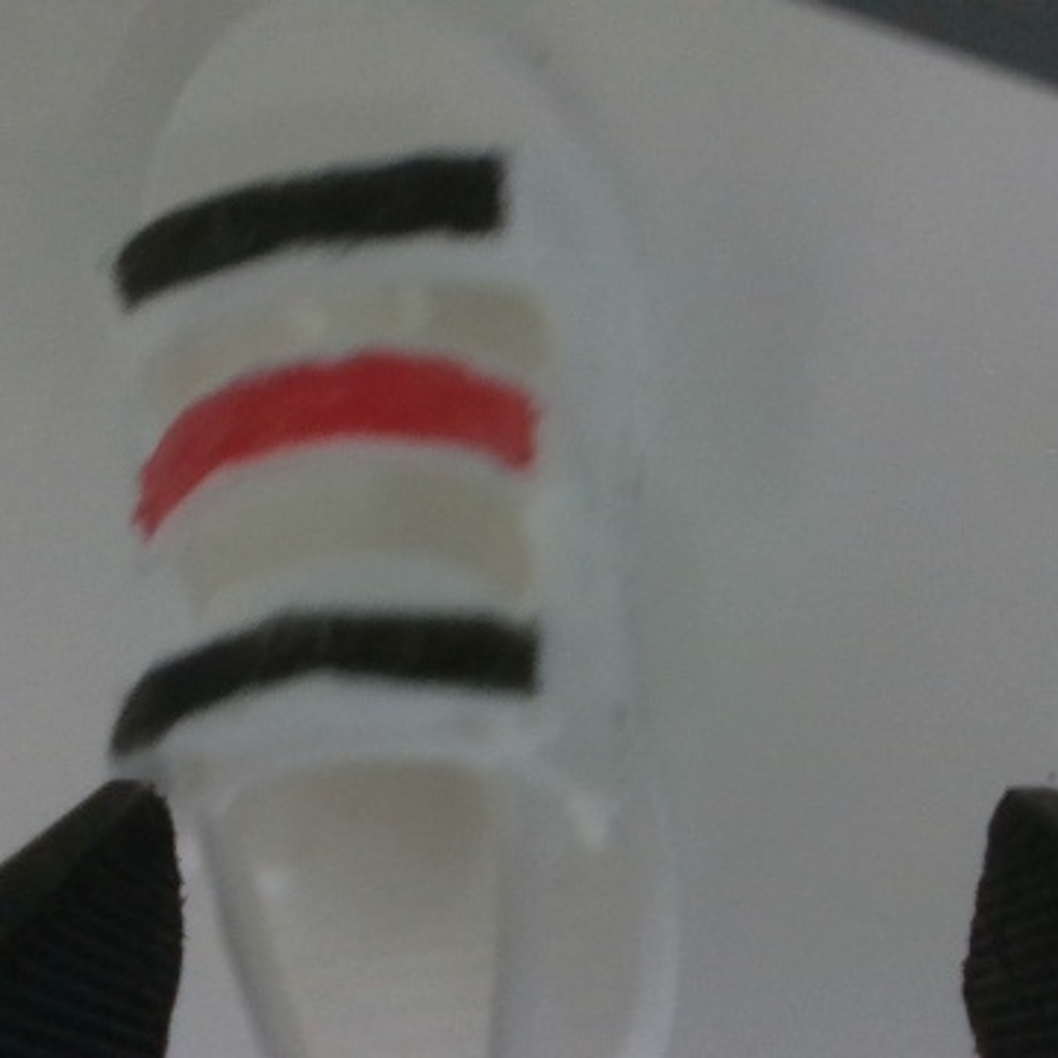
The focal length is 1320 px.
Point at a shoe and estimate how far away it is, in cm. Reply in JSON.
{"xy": [398, 559], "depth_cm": 13.1}
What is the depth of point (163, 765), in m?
0.14
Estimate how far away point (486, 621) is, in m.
0.13
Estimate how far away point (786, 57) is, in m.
0.17
